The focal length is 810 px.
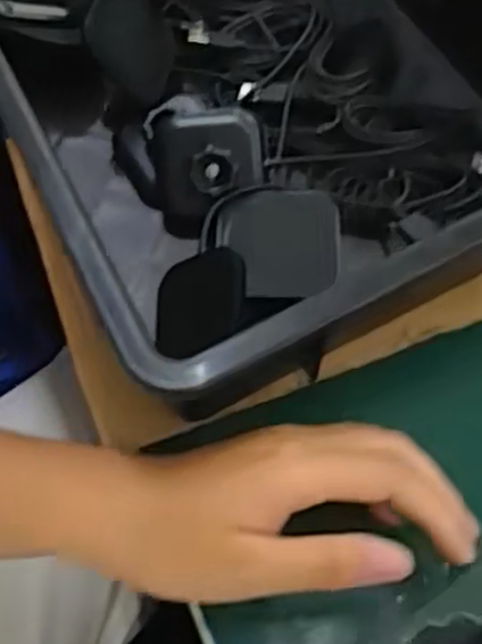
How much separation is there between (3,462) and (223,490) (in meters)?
0.106

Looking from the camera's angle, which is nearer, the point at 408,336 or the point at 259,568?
the point at 259,568

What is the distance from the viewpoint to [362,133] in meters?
0.424

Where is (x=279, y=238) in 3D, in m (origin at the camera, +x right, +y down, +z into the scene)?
(0.020, -0.044, 0.421)

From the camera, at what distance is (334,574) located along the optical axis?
306mm

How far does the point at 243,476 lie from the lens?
0.310 meters

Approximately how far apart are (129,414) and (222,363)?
0.356 ft

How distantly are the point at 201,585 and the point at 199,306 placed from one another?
131 mm

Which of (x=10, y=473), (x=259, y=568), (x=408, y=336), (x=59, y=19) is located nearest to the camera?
(x=259, y=568)

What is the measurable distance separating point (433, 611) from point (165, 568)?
0.329 feet

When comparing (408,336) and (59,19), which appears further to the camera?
(59,19)

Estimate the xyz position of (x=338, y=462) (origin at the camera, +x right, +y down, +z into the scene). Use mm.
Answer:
(36, 52, 310)

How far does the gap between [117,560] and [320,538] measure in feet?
0.263

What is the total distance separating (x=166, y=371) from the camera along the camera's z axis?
306 millimetres

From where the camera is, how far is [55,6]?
1.482 ft

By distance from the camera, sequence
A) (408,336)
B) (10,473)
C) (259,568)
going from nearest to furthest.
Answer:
(259,568), (10,473), (408,336)

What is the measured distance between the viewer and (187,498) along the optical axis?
315mm

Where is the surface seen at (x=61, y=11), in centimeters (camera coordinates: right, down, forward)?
(-10.4, -18.0, 45.4)

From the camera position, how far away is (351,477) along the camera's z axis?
12.21 inches

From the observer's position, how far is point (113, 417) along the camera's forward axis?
40.3 cm

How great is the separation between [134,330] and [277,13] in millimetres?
262

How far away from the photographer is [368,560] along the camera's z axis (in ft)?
1.000

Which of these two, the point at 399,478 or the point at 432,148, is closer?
the point at 399,478
